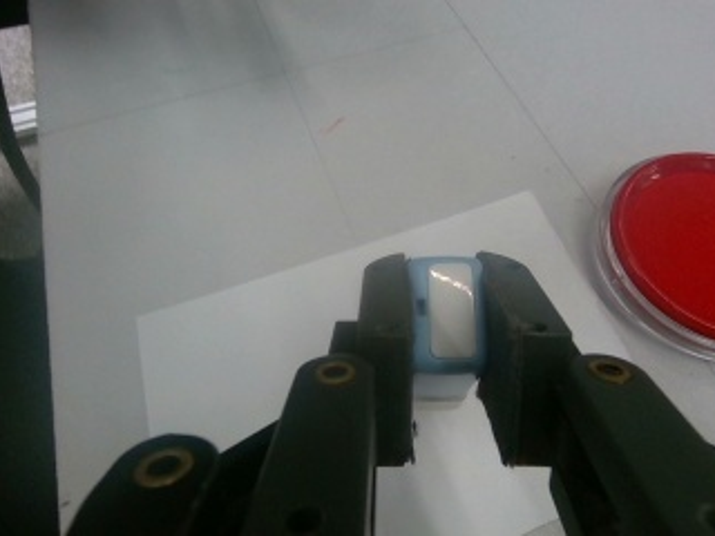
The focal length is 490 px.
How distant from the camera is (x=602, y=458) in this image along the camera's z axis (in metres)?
0.06

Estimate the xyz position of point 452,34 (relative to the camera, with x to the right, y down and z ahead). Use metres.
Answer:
(0.046, -0.113, 0.232)

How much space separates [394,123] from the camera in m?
0.21

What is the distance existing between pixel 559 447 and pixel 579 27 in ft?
0.75

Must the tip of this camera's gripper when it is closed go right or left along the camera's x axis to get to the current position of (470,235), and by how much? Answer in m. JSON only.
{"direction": "right", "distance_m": 0.023}

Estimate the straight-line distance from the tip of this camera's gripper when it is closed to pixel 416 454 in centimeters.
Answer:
5.8

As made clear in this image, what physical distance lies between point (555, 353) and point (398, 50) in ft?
0.64

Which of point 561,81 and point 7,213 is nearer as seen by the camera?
point 561,81

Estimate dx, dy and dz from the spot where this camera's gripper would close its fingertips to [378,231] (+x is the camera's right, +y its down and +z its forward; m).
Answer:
(-0.010, -0.020, 0.071)

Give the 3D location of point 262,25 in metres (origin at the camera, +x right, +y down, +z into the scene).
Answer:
(-0.046, -0.118, 0.241)

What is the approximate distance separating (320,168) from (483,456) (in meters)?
0.12

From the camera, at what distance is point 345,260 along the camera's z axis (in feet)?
0.58

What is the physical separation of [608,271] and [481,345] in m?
0.10

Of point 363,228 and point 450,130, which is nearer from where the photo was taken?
point 363,228

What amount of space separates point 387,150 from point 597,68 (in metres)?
0.11

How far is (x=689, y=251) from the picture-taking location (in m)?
0.15

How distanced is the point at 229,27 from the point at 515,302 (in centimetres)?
22.0

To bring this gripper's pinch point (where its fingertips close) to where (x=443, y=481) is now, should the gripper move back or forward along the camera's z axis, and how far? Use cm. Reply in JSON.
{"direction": "forward", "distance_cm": 2.8}

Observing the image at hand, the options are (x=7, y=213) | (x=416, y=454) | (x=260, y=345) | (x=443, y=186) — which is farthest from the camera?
(x=7, y=213)

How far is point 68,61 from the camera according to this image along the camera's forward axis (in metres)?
0.23

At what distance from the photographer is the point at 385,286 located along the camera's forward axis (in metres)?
0.09

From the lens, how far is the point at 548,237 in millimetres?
175

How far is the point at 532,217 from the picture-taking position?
0.588 feet

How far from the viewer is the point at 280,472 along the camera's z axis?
5.3cm

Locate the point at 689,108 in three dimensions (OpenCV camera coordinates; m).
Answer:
(0.147, -0.071, 0.202)

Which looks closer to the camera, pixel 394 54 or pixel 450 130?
pixel 450 130

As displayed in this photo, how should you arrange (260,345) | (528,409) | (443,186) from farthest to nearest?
(443,186) → (260,345) → (528,409)
